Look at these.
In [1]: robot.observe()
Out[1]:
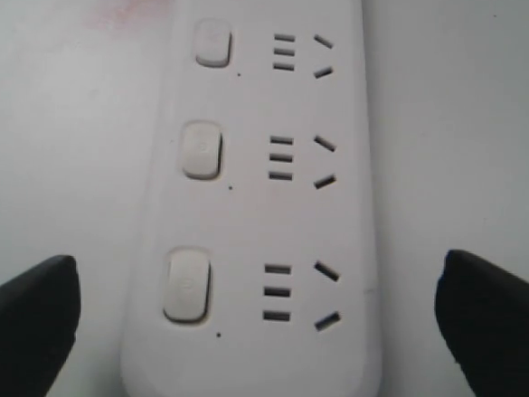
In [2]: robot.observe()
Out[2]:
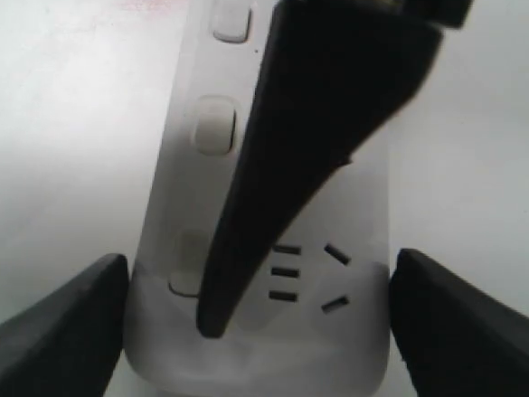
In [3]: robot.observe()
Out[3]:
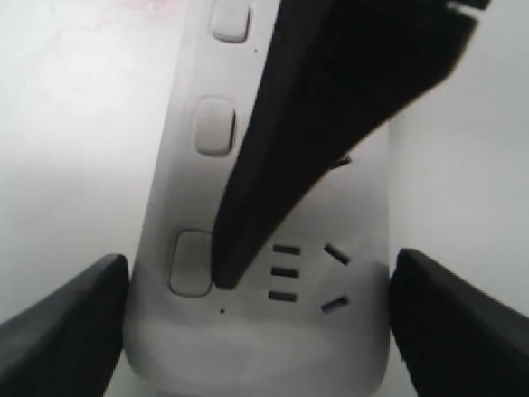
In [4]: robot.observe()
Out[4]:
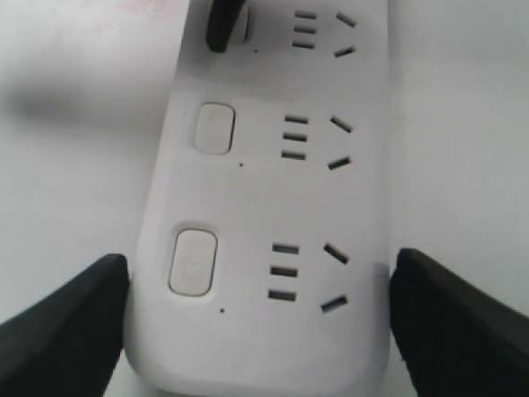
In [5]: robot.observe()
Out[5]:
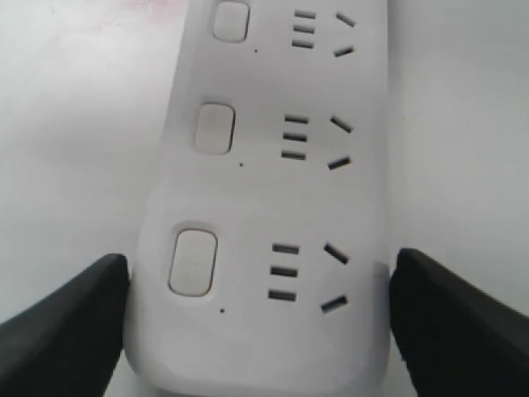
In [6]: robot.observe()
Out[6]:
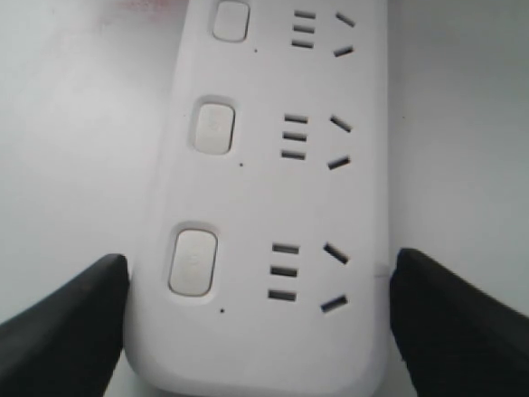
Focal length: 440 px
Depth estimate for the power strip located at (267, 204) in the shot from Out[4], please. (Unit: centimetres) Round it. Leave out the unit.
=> 12
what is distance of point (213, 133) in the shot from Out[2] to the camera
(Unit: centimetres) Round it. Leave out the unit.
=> 12
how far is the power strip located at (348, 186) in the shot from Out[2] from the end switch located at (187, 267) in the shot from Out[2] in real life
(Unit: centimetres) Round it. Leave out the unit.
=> 5
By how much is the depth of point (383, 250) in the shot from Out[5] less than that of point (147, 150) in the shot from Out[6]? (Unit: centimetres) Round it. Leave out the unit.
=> 4
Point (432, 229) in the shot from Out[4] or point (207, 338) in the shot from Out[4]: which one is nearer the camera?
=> point (207, 338) in the shot from Out[4]
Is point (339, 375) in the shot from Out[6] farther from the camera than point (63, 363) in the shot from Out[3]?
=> yes
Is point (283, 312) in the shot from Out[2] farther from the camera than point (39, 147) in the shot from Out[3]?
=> no
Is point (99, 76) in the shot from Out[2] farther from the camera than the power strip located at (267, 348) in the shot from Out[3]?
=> yes
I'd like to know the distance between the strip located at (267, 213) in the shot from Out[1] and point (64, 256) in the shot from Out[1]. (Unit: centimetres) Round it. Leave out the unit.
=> 6
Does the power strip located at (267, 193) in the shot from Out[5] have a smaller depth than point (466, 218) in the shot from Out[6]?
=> yes
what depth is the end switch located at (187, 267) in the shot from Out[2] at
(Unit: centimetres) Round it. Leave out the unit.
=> 11
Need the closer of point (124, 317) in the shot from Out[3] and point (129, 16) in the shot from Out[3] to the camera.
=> point (124, 317) in the shot from Out[3]
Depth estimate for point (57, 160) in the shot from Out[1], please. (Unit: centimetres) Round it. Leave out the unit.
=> 16
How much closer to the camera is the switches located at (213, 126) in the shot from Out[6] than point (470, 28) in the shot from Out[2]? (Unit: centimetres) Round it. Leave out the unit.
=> 7
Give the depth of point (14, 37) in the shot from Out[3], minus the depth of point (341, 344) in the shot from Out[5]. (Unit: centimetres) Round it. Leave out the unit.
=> 6
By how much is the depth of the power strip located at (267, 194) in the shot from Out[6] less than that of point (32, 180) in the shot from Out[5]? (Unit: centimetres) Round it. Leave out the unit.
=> 4
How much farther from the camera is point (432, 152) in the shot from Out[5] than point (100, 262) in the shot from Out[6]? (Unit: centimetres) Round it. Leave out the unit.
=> 6
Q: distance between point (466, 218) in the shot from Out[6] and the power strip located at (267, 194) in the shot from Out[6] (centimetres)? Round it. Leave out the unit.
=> 9
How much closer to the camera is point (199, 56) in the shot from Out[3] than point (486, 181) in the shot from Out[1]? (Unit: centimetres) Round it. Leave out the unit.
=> 5
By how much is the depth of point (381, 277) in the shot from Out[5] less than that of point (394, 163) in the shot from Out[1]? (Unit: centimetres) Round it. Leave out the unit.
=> 6
